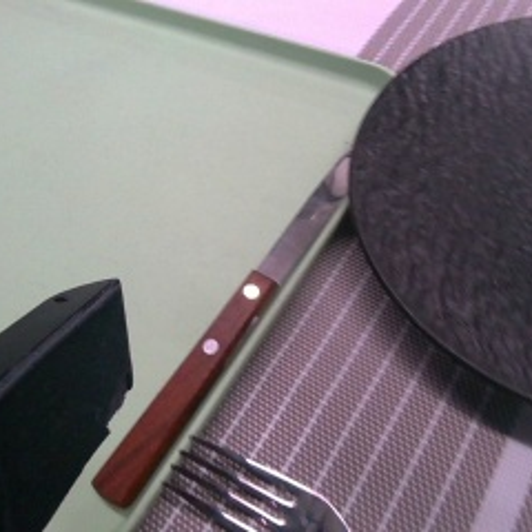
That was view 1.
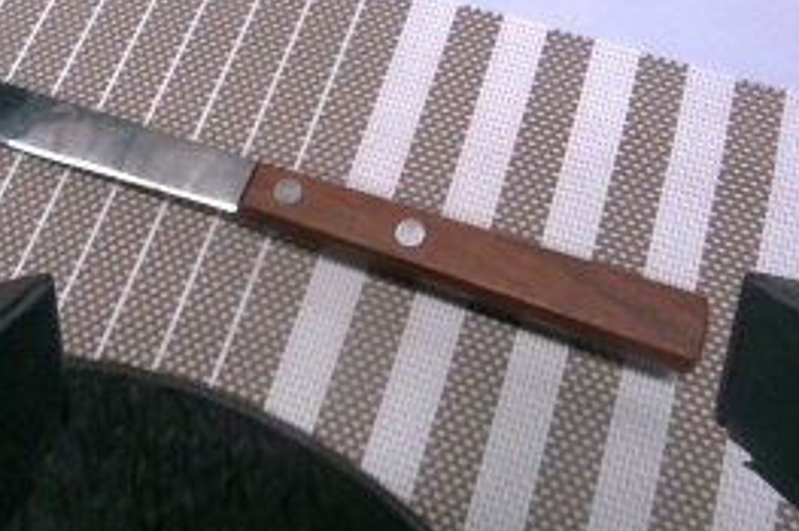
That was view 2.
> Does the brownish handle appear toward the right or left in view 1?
left
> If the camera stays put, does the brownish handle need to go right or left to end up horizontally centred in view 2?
left
